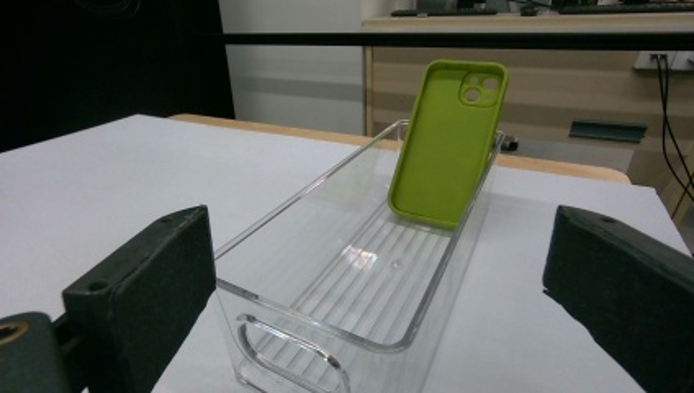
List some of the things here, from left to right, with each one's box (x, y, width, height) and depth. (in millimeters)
- clear plastic bin: [216, 121, 286, 272]; 245 mm
- green phone case: [388, 61, 119, 167]; 320 mm

